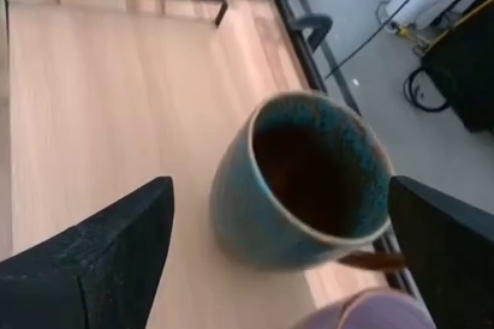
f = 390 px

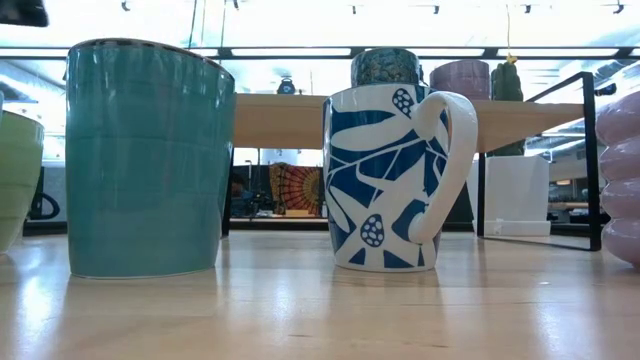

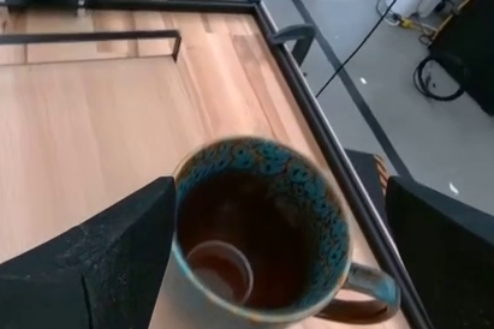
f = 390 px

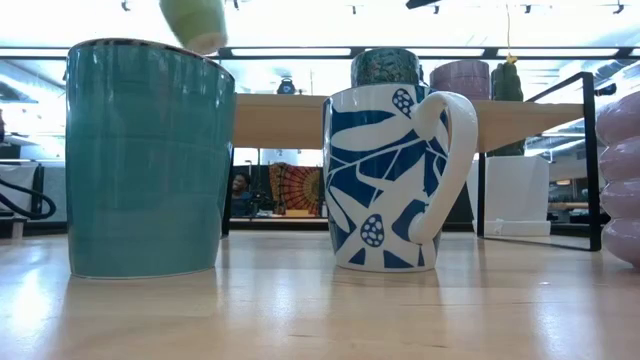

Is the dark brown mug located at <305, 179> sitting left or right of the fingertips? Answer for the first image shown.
Right.

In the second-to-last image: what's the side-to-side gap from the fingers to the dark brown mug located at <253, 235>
Left: 9 millimeters.

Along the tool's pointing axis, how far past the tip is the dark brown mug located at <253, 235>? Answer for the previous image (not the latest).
133 millimeters.

